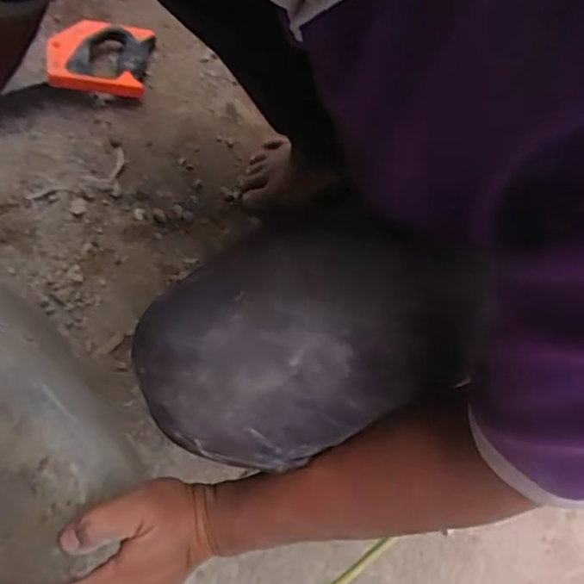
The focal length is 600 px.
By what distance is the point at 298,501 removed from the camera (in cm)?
40.5

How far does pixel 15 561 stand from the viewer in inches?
15.67

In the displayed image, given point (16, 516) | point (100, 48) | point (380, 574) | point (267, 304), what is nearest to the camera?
point (267, 304)

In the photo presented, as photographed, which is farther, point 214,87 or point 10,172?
point 214,87

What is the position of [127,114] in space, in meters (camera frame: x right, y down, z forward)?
(-0.214, -0.230, 0.785)

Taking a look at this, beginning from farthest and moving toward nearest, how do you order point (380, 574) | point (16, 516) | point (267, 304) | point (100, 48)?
1. point (100, 48)
2. point (380, 574)
3. point (16, 516)
4. point (267, 304)

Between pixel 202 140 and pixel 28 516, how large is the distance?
0.53 meters

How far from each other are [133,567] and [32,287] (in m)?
0.40

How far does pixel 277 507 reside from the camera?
16.26 inches

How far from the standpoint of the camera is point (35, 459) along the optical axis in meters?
0.42

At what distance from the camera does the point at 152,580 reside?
1.317 feet

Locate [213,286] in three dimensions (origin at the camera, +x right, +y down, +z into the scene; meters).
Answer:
(-0.049, -0.004, 0.377)

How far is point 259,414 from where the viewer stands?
36.6cm

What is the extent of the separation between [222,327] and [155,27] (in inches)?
24.98

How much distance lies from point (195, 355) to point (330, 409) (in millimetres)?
93

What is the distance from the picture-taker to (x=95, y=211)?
0.73 m

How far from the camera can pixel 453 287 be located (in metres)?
0.37

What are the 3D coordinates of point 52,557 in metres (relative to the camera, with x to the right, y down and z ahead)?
(-0.158, 0.175, 0.397)

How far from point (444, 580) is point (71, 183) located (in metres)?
0.65

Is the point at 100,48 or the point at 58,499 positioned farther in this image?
the point at 100,48

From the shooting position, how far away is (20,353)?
464 millimetres

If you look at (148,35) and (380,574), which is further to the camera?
(148,35)

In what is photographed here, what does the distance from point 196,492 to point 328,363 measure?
0.16 meters
